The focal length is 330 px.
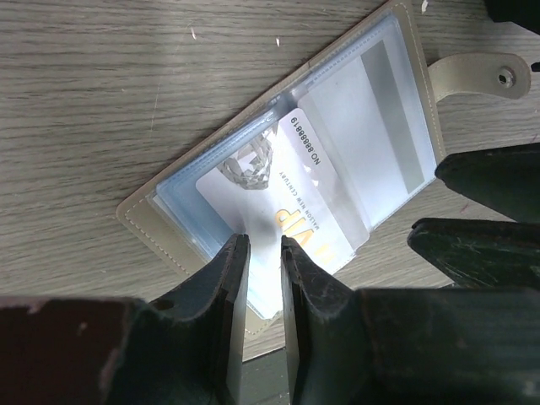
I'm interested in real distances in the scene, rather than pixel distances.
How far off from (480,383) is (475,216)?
25.6 cm

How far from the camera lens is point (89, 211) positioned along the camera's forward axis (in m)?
0.13

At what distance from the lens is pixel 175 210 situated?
5.50 inches

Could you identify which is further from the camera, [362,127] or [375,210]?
[375,210]

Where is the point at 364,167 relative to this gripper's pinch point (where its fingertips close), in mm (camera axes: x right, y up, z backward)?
(51, 37, -19)

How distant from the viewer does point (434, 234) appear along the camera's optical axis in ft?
0.36

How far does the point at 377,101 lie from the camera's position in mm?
159

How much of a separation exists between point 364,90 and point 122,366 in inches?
5.99

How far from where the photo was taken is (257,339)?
0.637ft

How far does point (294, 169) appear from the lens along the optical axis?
0.15 metres

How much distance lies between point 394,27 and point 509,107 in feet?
0.38

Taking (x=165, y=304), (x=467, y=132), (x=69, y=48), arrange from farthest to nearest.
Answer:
(x=467, y=132) → (x=69, y=48) → (x=165, y=304)

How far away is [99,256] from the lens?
0.14 meters

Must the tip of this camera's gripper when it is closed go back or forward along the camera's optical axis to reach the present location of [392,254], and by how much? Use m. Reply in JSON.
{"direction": "forward", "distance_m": 0.070}

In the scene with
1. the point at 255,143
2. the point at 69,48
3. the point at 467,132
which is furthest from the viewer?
the point at 467,132

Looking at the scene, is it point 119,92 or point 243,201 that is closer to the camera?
point 119,92

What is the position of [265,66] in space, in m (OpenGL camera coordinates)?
(-0.002, 0.057, -0.137)

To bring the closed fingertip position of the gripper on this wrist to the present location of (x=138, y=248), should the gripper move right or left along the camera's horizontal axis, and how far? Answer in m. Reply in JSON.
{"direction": "left", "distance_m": 0.053}

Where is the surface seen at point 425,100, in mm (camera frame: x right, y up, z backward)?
(83, 56, -177)

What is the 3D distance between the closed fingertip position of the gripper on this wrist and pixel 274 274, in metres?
0.03

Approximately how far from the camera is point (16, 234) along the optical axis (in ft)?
0.39

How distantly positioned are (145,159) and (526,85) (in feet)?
0.54

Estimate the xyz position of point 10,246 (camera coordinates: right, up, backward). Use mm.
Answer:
(-96, -16, -121)

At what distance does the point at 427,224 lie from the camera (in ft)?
0.38

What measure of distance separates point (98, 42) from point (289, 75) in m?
0.07

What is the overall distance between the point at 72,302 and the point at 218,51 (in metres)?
0.12

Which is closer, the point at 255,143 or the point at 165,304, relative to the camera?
the point at 165,304
